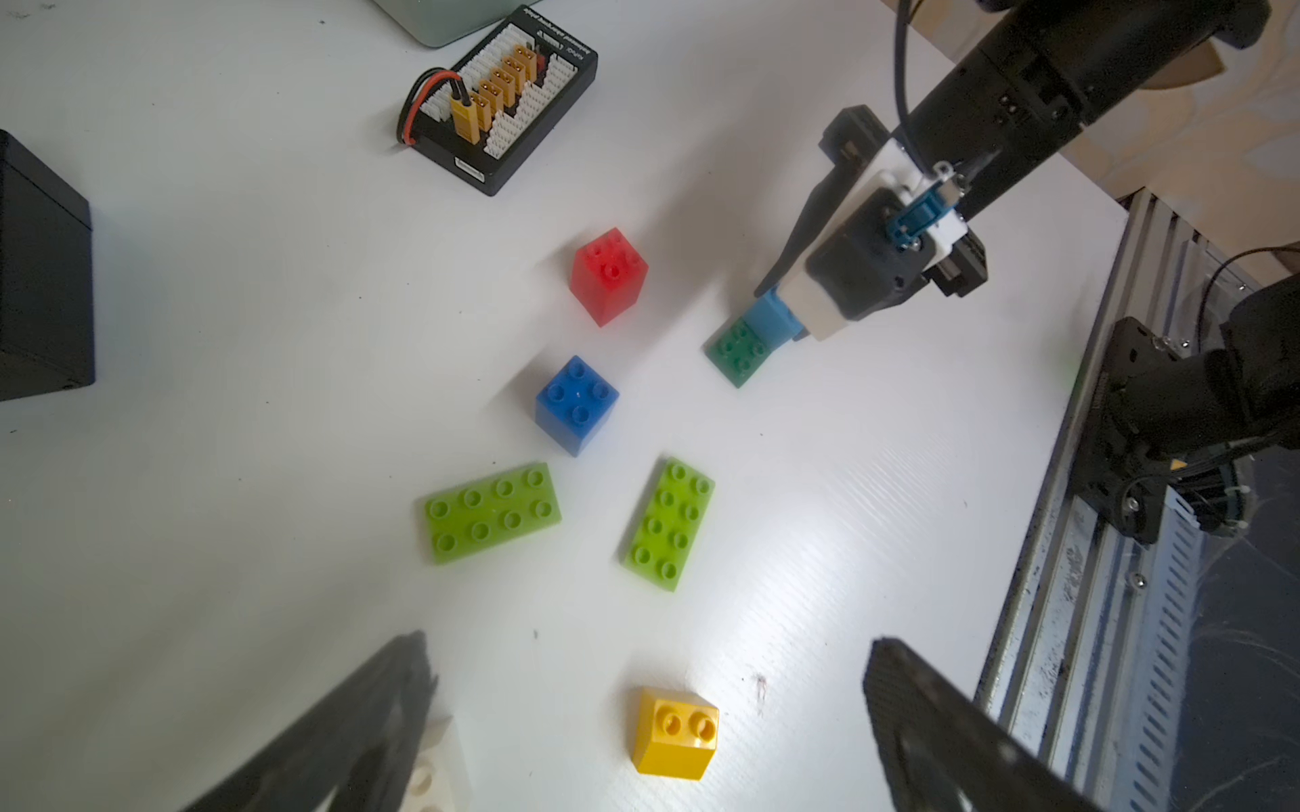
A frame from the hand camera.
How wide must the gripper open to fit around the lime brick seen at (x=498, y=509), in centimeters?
3.2
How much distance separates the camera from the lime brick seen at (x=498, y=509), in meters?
0.231
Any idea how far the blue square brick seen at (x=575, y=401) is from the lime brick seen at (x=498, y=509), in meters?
0.065
